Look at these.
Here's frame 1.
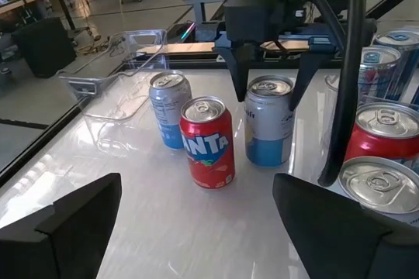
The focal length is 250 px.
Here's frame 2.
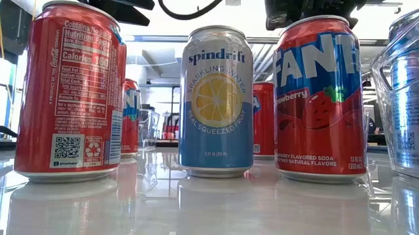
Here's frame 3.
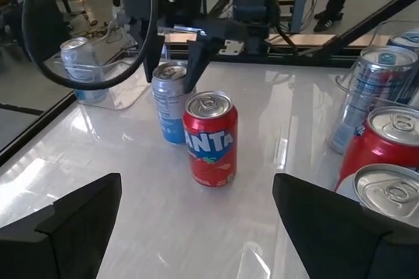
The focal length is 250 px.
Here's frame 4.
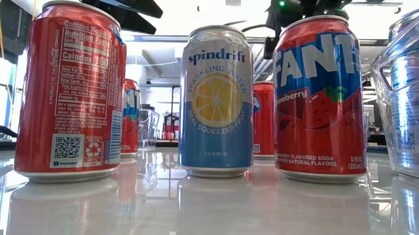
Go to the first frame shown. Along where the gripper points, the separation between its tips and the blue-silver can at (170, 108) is 28.2 centimetres.
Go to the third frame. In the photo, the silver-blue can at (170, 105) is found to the left of the gripper.
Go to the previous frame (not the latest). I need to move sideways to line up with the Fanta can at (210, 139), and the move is 2.6 centimetres to the right.
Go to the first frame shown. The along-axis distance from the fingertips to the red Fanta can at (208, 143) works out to 18.0 centimetres.
